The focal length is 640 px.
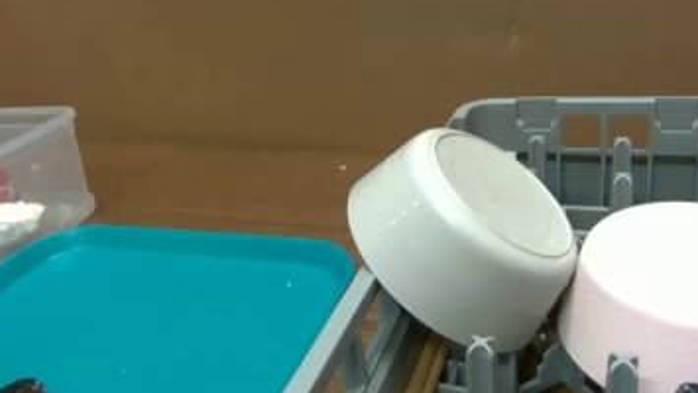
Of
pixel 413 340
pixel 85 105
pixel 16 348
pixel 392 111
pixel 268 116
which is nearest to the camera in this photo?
pixel 413 340

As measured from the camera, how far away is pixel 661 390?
0.249 metres

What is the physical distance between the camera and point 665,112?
0.429 m

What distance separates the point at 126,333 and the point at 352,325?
243mm

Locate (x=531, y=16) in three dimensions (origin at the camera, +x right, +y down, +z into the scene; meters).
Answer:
(0.161, -0.159, 0.557)

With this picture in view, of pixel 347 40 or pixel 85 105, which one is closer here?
pixel 347 40

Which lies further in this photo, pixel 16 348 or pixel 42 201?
pixel 42 201

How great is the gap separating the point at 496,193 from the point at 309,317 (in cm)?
18.4

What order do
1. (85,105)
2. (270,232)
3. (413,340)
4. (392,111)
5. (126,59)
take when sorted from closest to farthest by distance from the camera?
(413,340) < (270,232) < (392,111) < (126,59) < (85,105)

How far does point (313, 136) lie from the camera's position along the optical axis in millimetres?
712

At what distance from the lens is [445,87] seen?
0.620 metres

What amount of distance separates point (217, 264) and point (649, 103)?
13.41 inches

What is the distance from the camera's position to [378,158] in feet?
2.194

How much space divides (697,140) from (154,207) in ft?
1.559

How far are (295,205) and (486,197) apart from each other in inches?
12.81

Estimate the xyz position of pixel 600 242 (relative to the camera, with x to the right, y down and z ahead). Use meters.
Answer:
(0.116, 0.021, 0.293)

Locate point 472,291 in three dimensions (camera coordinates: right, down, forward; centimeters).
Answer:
(5.2, 4.0, 26.9)

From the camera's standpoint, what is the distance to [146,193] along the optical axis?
66.9cm

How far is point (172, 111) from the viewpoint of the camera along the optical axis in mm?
783

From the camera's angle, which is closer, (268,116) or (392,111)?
(392,111)

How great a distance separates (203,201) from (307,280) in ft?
0.660

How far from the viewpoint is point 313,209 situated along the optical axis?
22.97 inches

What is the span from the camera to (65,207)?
23.52 inches
